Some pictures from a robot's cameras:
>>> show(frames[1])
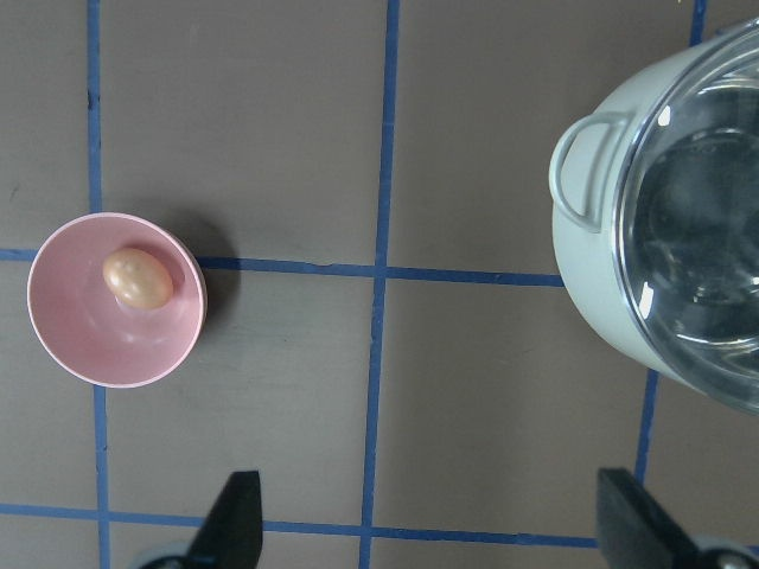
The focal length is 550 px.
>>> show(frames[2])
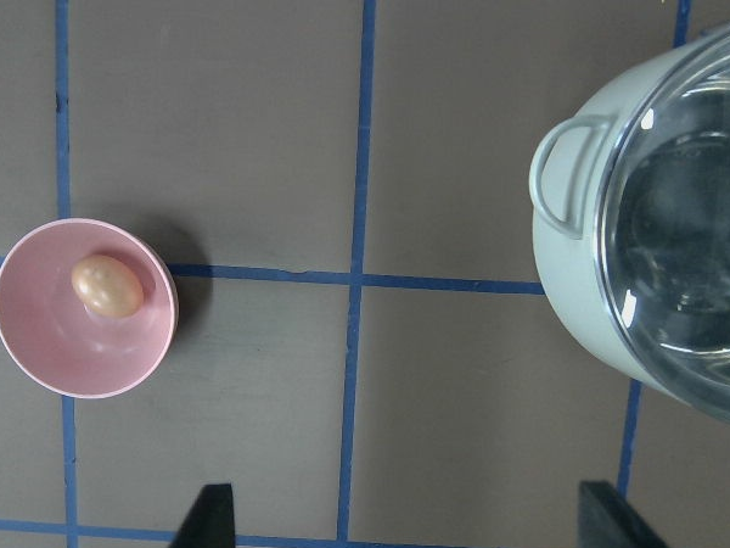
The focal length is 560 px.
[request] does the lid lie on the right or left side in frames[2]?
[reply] Right
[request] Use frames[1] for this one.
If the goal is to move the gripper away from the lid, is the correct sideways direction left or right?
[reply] Left
